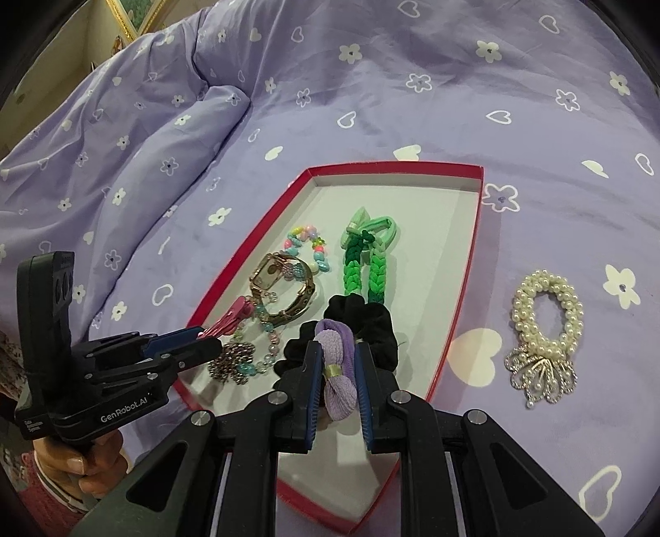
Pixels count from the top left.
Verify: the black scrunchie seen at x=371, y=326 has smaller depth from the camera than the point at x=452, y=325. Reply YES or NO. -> NO
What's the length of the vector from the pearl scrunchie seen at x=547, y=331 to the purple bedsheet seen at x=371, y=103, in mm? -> It comes to 386 millimeters.
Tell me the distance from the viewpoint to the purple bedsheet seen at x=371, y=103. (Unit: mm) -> 327 millimeters or so.
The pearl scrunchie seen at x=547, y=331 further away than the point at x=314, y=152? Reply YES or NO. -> NO
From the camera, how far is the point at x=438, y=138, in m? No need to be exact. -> Roughly 0.27 meters from the viewpoint.
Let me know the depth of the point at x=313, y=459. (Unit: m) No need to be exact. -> 0.13 meters from the camera.
